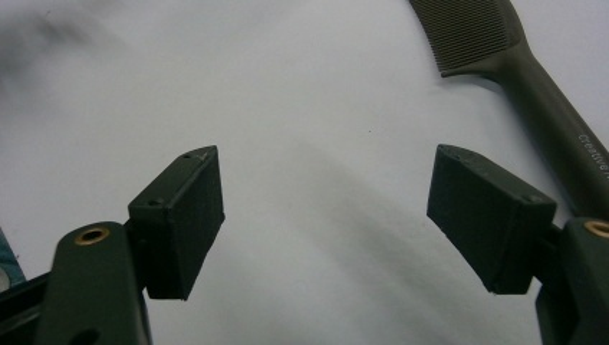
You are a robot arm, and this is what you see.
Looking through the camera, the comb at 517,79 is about 15.6 cm away.
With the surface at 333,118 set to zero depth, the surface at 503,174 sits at -10.1 cm.
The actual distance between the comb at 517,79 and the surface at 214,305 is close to 18.6 cm.
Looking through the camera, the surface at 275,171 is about 17.5 cm away.
